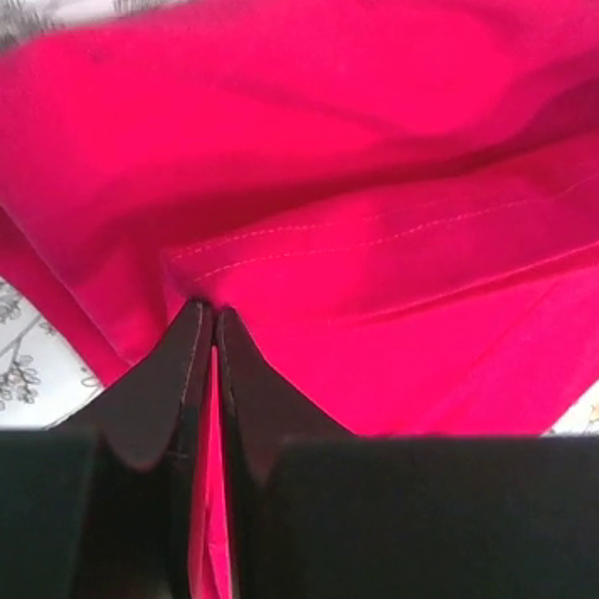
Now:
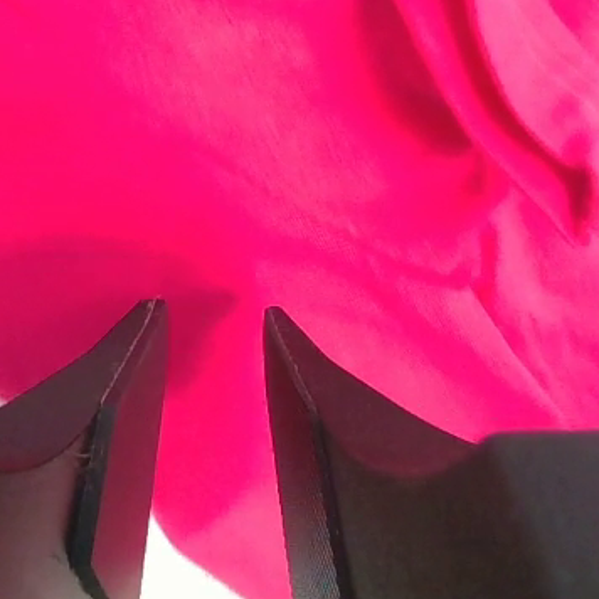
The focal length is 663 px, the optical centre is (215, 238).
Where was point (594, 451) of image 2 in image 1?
on the gripper
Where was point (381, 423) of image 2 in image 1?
on the gripper
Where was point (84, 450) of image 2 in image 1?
on the gripper
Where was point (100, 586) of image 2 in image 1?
on the gripper
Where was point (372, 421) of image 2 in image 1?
on the gripper
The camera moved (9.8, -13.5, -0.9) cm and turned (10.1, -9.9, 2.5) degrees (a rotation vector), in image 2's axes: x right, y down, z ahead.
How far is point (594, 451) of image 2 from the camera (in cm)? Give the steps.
In image 1: it moves with the camera, so can't triangulate
Depth by eye ≈ 3.2 cm
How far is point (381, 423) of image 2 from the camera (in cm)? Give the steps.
In image 1: it moves with the camera, so can't triangulate
Depth by eye ≈ 8.1 cm
